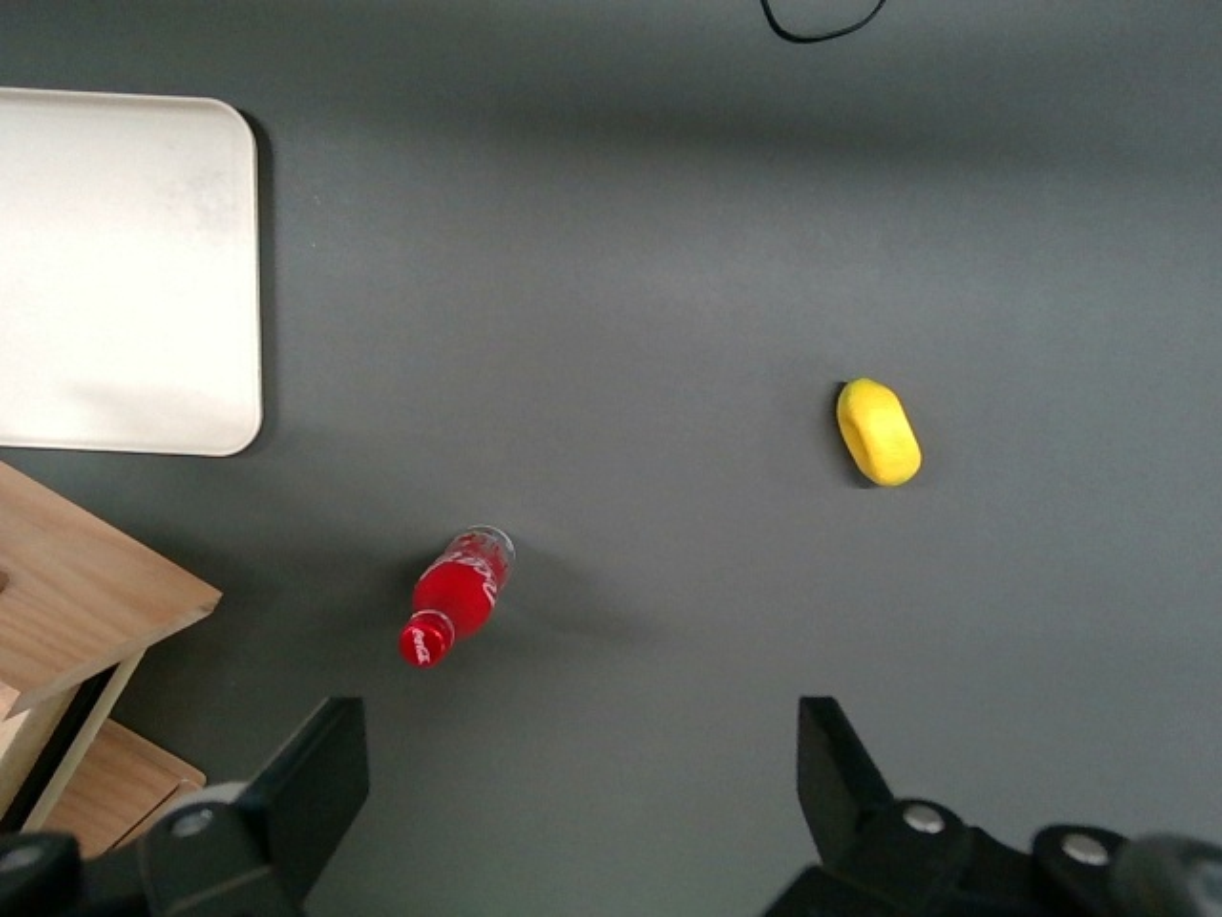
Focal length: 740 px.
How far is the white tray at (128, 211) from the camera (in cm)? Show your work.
True size: about 27.2 cm
Edges: (130, 96), (130, 449)
Size in the image = 449 - 96 = 353 px
Depth = focal length * true size / size in the image = 740 * 27.2 / 353 = 57.0 cm
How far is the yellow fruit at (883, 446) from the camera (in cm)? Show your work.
True size: about 8.6 cm
Edges: (855, 380), (899, 484)
Size in the image = sqrt((899 - 855)^2 + (484 - 380)^2) = 113 px
Depth = focal length * true size / size in the image = 740 * 8.6 / 113 = 56.3 cm
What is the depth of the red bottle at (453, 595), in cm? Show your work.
True size: about 5.0 cm
Edges: (421, 579), (489, 614)
Size in the image = sqrt((489 - 421)^2 + (614 - 579)^2) = 76 px
Depth = focal length * true size / size in the image = 740 * 5.0 / 76 = 48.7 cm
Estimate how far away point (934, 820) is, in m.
0.09
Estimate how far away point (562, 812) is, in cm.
64.0
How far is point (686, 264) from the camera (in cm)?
57.6
